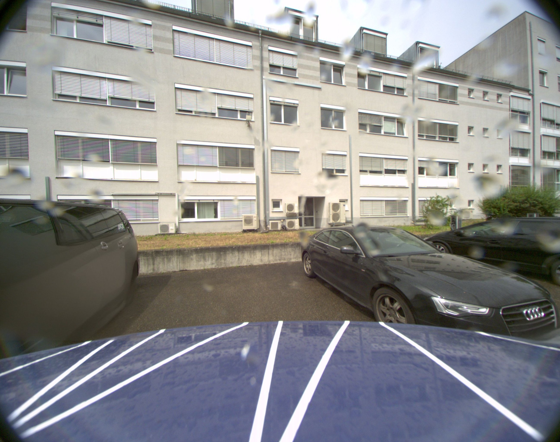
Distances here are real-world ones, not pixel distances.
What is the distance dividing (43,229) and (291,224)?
1018 centimetres

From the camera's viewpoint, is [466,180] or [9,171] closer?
[9,171]

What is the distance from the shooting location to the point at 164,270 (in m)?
5.68

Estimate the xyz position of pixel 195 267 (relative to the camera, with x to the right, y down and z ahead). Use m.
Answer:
(-2.58, 1.34, 5.92)

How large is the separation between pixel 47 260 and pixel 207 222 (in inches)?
354

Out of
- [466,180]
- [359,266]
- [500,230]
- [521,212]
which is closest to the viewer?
[359,266]

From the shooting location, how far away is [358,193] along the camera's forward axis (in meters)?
13.6

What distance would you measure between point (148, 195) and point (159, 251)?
5.41 m

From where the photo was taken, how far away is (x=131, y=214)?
1023cm

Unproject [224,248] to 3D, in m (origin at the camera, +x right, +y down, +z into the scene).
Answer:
(-1.97, 0.87, 6.88)

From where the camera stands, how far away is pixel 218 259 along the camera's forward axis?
19.9 ft

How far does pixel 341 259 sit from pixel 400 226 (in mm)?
10680

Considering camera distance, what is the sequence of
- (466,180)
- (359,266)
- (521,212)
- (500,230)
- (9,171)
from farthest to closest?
(466,180) > (521,212) > (9,171) > (500,230) > (359,266)

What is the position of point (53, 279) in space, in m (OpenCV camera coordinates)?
(-2.85, 0.71, 2.46)

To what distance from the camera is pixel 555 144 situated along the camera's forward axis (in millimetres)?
19121

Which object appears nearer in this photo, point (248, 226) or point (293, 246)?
point (293, 246)

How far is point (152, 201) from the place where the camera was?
10462 millimetres

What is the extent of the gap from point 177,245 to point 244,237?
3.20m

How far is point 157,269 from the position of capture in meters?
5.65

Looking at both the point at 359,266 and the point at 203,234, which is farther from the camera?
the point at 203,234

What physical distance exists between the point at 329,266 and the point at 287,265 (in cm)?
299

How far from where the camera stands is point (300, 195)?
40.8 feet

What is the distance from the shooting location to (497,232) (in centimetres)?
611
